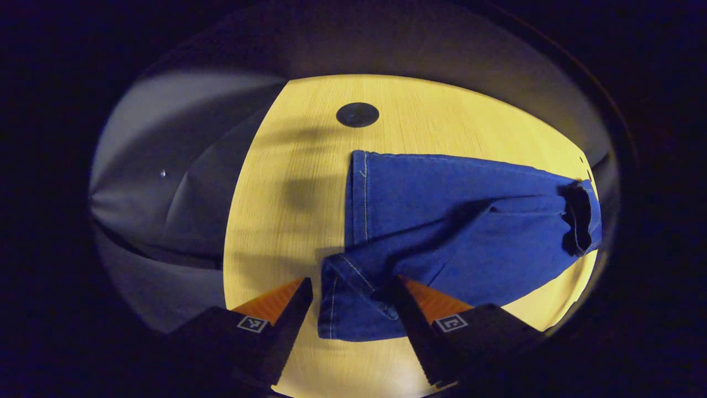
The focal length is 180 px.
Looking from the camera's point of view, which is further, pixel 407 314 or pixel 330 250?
pixel 330 250

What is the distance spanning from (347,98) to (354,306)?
288mm

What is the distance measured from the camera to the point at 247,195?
0.178 metres

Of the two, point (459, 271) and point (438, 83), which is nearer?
point (459, 271)

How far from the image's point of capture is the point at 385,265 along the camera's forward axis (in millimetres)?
146

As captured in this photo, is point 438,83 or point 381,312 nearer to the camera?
point 381,312

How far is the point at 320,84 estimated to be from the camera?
8.90 inches

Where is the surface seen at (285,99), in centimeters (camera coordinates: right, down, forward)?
(-10.8, -18.7, 22.2)

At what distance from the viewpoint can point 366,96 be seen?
211mm

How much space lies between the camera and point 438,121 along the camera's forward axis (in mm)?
192

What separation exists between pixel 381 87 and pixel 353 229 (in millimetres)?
239

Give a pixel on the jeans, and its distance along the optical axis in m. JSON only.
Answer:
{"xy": [441, 221], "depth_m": 0.157}

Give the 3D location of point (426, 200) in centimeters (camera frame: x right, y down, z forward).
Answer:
(7.2, -0.2, 16.5)

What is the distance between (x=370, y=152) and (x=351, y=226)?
0.091m

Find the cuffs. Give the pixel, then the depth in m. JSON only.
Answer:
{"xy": [347, 287], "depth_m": 0.142}

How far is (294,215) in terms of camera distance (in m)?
0.169

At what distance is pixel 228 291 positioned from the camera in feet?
0.479

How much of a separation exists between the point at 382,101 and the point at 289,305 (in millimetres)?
275

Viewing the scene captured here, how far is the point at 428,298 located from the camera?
0.095 m
